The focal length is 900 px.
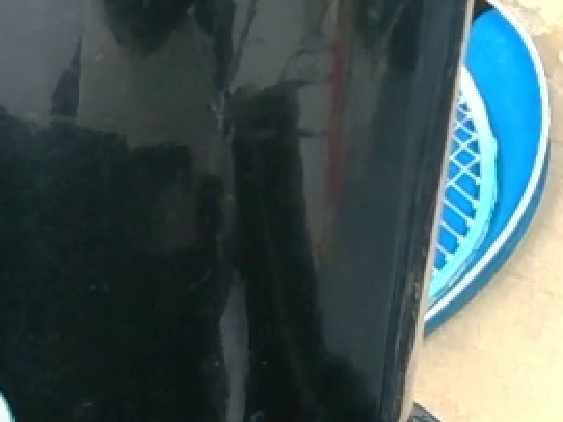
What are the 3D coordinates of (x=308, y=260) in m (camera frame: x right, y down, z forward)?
(0.002, 0.004, 0.076)

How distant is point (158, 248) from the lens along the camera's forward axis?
0.230ft

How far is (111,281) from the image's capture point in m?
0.070

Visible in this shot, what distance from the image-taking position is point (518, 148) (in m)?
0.385

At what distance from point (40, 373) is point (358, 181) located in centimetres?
3.1

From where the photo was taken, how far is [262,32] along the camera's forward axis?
0.068m

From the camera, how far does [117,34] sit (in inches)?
2.54

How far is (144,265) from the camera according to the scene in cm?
7.0

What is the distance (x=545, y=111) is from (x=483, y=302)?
86 millimetres

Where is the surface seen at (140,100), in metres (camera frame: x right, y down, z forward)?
(-0.011, -0.008, 0.066)

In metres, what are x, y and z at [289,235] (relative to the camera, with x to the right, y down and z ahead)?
(0.001, 0.002, 0.074)

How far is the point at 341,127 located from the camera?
7.4cm

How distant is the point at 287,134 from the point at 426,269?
0.027 metres

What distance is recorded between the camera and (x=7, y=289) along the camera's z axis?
70 mm

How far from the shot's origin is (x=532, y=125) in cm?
39.0

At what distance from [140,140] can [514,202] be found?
324 millimetres

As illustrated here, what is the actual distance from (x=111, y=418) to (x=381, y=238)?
2.8cm

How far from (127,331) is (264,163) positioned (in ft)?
0.058
